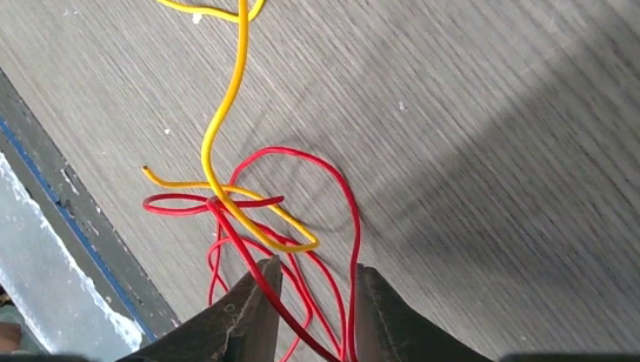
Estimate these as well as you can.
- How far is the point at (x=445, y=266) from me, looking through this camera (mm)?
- About 143 mm.
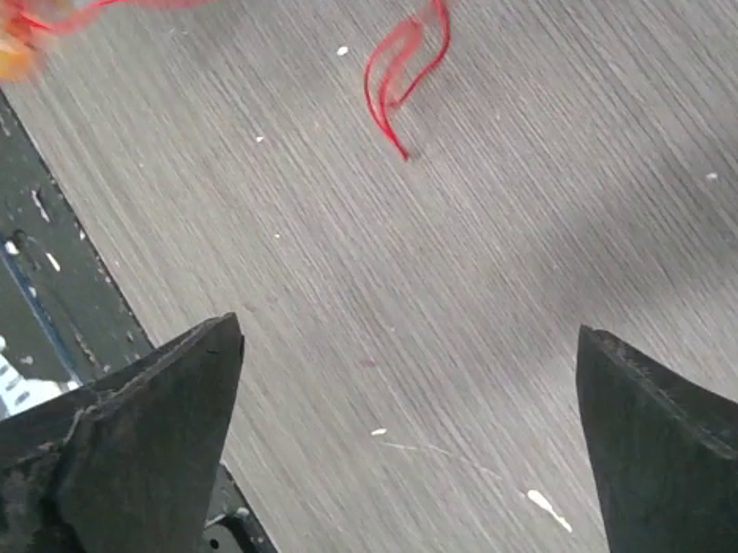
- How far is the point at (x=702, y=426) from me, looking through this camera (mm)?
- About 87 mm.
